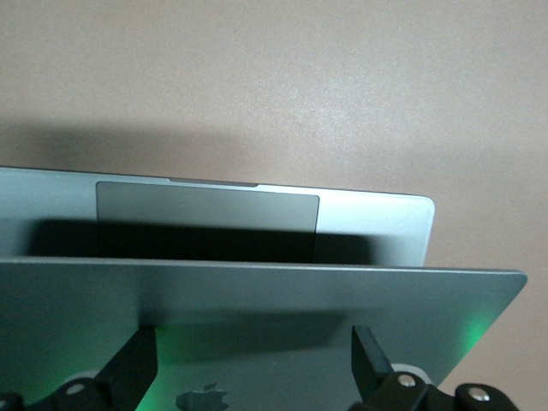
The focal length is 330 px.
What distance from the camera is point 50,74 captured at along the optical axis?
0.183 metres

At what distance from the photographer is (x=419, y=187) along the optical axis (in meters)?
0.234

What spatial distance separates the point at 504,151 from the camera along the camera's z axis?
23.9 centimetres

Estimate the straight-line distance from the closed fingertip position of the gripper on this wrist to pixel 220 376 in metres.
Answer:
0.029

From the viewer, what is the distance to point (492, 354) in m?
0.281

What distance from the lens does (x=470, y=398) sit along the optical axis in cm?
9.3

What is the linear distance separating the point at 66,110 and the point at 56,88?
1.2cm

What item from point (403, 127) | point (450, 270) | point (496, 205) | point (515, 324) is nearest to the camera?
point (450, 270)

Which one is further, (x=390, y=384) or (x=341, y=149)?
(x=341, y=149)

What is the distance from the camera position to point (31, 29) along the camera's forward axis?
17.7cm

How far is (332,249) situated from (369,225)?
0.031 m

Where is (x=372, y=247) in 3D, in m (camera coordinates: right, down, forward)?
(0.068, 0.027, 0.235)

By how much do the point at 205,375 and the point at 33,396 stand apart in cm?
7.7

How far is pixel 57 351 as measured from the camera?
141 mm

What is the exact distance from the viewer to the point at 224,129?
20.5 cm

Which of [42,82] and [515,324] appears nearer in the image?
[42,82]

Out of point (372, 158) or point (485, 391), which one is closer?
point (485, 391)

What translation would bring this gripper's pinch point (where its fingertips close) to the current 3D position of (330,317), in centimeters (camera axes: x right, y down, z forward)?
(3.5, -1.2, -0.9)

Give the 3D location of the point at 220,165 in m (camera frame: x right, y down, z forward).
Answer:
(-0.035, -0.027, 0.209)

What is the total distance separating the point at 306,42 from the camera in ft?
0.658

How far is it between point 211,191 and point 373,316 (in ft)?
0.386

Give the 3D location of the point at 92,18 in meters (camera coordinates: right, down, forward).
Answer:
(-0.101, -0.105, 0.180)

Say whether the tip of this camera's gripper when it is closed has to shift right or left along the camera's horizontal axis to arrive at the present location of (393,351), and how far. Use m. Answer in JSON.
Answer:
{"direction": "right", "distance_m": 0.073}

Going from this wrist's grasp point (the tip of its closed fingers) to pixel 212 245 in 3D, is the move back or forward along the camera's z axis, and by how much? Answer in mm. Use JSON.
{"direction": "forward", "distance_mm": 50}

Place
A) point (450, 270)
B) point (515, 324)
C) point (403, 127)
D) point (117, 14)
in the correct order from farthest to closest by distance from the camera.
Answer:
point (515, 324), point (403, 127), point (117, 14), point (450, 270)

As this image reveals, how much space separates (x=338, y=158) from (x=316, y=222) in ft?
0.147

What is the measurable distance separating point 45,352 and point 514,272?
215 mm
